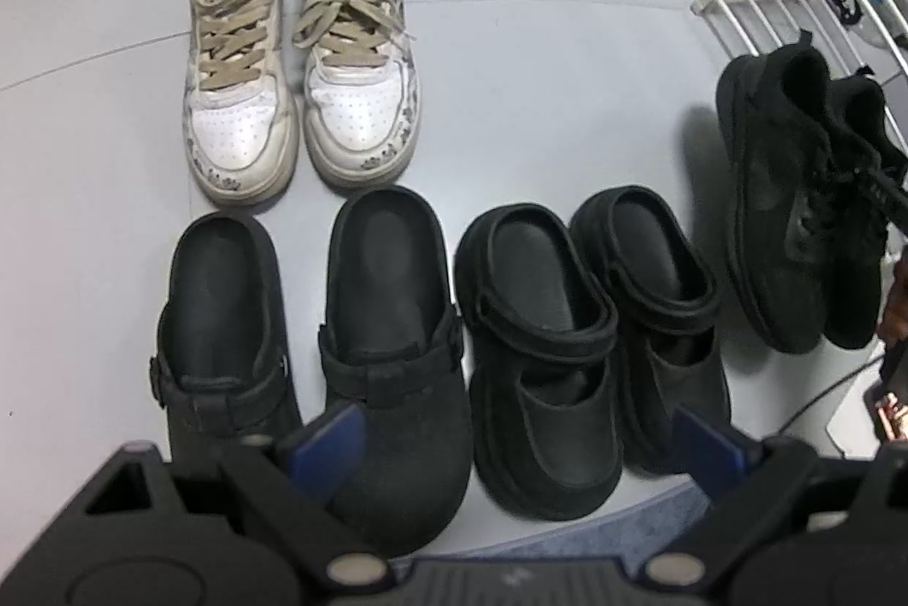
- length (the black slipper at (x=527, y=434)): 25.8 cm
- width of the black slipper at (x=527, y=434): 10.7 cm
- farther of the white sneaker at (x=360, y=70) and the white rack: the white rack
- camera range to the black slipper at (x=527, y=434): 39.0 cm
